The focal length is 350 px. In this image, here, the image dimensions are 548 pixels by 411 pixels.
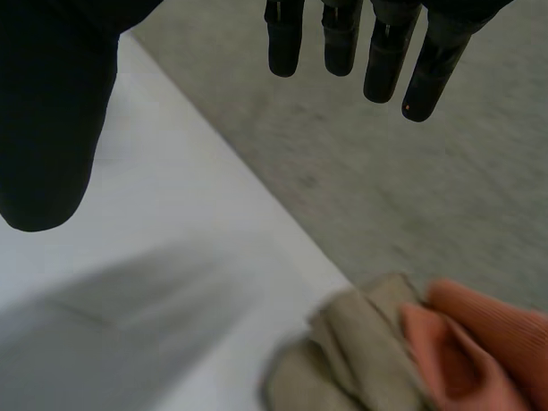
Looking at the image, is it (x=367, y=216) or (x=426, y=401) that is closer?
(x=426, y=401)

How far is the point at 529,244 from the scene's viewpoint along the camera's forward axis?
576mm

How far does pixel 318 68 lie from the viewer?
64.8 centimetres

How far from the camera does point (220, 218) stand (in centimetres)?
43.3

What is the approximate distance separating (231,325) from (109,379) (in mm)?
123

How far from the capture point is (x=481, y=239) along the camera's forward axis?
597 millimetres

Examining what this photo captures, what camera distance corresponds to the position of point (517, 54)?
55.5 cm

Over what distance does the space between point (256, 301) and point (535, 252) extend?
49.5 centimetres

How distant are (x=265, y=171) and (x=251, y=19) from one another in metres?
0.299

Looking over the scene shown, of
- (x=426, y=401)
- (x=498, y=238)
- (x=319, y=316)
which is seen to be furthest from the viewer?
(x=498, y=238)

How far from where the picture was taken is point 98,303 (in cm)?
21.8

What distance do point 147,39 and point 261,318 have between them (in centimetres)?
67.1

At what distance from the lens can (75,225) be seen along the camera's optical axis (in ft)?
0.813

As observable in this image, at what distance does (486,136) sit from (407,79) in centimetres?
16.1

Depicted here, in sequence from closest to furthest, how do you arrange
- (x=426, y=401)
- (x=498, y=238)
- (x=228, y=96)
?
(x=426, y=401), (x=498, y=238), (x=228, y=96)

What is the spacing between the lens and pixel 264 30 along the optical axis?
0.672 m

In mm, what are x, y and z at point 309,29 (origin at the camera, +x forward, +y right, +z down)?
(646, 66, -328)

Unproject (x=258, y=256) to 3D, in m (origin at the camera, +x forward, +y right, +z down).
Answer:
(0.437, -0.019, 0.063)

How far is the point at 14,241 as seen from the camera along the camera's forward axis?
204 mm

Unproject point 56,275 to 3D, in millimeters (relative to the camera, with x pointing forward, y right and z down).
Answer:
(210, -131, 42)

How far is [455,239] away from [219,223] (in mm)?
424

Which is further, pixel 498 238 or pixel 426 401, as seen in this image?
pixel 498 238

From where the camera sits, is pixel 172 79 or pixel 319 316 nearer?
pixel 319 316
